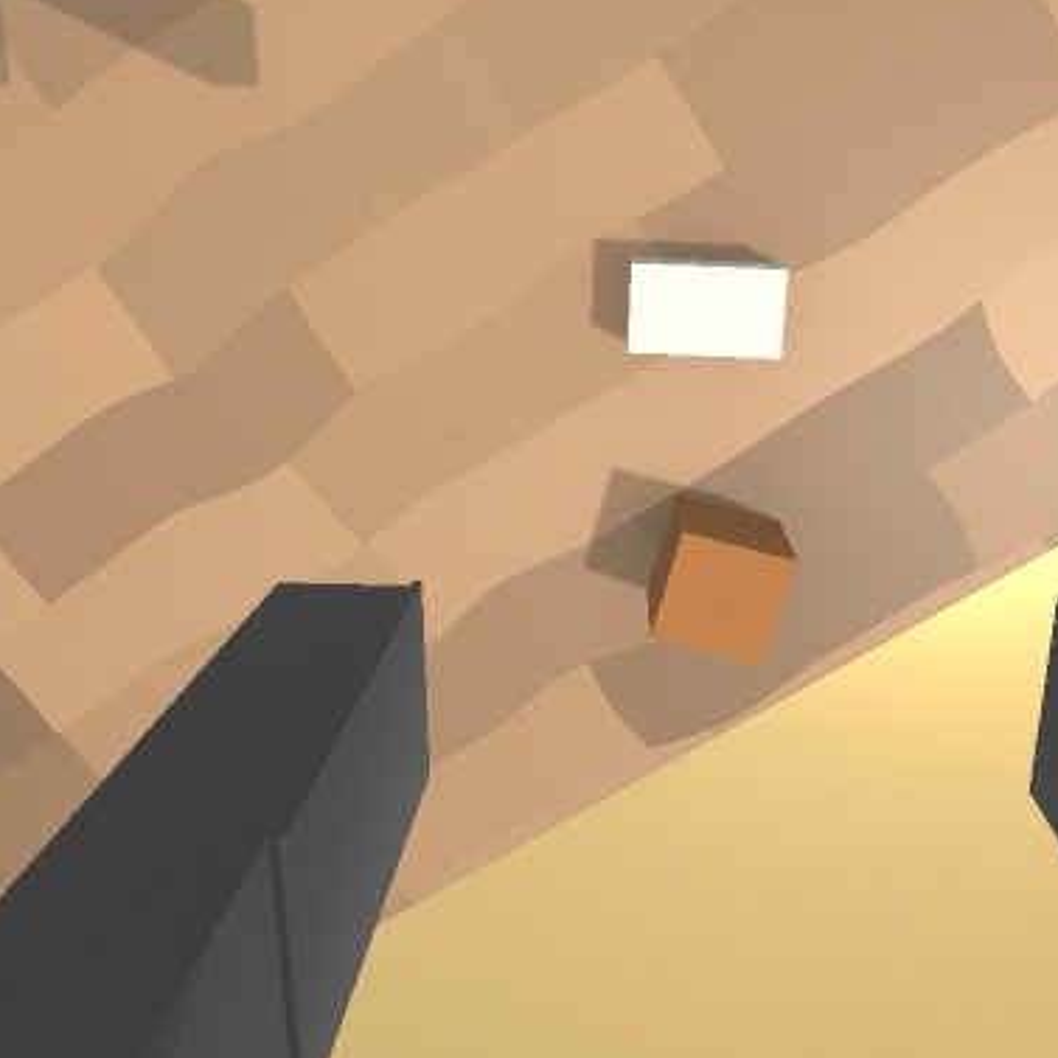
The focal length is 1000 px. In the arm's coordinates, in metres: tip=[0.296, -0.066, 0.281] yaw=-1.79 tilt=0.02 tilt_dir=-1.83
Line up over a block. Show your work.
Block: pixel (705, 307)
Where the gripper would land: (653, 318)
Offset right in the image ~ 0.018 m
Offset up in the image ~ 0.004 m
Image right, in the arm's axes = (cos(yaw), sin(yaw)) = (cos(-1.79), sin(-1.79)) = (-0.217, -0.976)
Image up, in the arm's axes = (-sin(yaw), cos(yaw)) = (0.976, -0.217)
Move = offset right * image right + offset up * image up = 0.018 * (-0.217, -0.976) + 0.004 * (0.976, -0.217) = (0.000, -0.018) m
New position = tip + move = (0.296, -0.066) + (0.000, -0.018) = (0.296, -0.084) m
Distance to move = sqrt(0.000**2 + (-0.018)**2) = 0.018 m
Lined up to begin with (within 0.02 m)? 0.018 < 0.02, so yes
